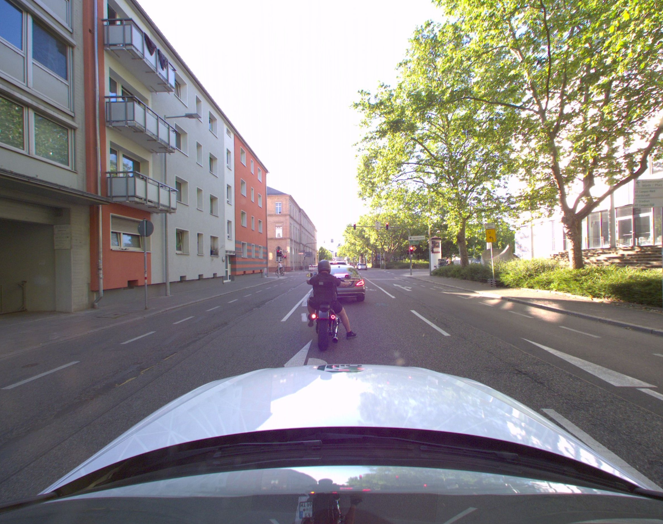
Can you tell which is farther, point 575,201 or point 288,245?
point 288,245

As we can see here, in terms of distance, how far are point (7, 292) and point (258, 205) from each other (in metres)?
21.1

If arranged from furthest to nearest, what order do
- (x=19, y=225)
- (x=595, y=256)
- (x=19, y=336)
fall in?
(x=595, y=256) > (x=19, y=225) > (x=19, y=336)

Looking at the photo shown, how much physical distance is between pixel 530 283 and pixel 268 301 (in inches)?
470

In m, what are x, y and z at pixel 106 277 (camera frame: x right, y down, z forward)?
(-8.21, 0.55, 10.12)

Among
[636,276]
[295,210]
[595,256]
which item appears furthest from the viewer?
[295,210]

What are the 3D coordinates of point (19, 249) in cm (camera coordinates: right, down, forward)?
(-1035, -41, 925)

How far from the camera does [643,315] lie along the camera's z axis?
686cm

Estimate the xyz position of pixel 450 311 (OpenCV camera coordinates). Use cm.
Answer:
(364, 150, 829)

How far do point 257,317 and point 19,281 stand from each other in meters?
8.38

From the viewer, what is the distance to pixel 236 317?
8236 mm

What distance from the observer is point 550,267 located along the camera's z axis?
1285 centimetres

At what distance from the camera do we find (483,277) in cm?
1618

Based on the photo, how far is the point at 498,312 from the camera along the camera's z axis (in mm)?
8053

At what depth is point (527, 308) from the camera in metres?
8.81

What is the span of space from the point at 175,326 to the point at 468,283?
16.1 meters

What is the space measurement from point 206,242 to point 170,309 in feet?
27.0

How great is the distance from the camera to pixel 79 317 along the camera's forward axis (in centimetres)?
835

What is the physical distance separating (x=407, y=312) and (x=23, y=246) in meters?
12.7

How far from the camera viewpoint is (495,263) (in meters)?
15.4

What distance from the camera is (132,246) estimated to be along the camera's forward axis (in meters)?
12.1

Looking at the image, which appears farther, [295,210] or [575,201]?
[295,210]
